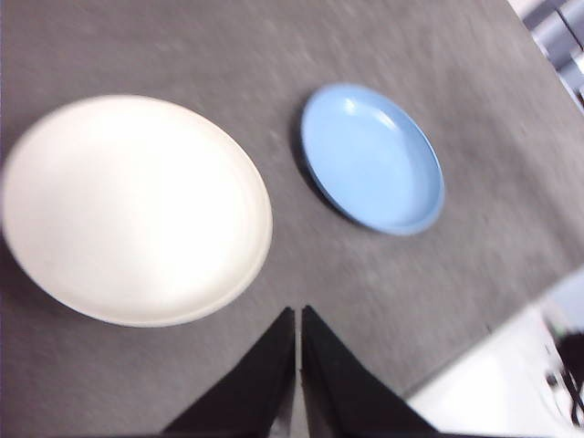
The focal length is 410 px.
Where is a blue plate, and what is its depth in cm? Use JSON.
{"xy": [373, 158], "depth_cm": 51.7}
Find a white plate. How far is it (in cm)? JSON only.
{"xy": [135, 210], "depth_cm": 34.5}
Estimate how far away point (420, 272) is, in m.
0.477
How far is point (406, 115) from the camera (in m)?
0.556
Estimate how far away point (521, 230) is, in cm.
60.9
